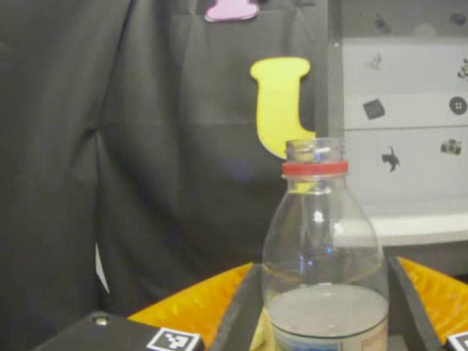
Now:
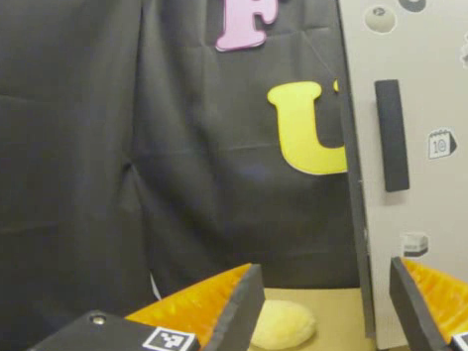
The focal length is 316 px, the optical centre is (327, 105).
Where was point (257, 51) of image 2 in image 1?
[247, 24]
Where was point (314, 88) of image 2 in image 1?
[302, 65]
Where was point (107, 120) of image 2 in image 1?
[80, 80]
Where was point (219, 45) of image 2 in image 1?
[209, 15]
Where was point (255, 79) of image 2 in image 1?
[240, 53]
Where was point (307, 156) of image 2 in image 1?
[283, 137]
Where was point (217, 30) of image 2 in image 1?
[210, 0]
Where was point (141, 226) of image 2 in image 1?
[95, 200]
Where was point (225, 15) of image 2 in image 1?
out of view
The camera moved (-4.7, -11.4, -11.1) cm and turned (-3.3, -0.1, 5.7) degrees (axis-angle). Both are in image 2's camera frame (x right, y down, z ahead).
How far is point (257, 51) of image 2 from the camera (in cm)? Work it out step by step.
Match in image 1: (247, 24)
Lens distortion: too large to triangulate
Estimated depth ≈ 105.7 cm
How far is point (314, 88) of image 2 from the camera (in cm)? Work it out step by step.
Match in image 1: (302, 65)
Lens distortion: too large to triangulate
Estimated depth ≈ 98.8 cm
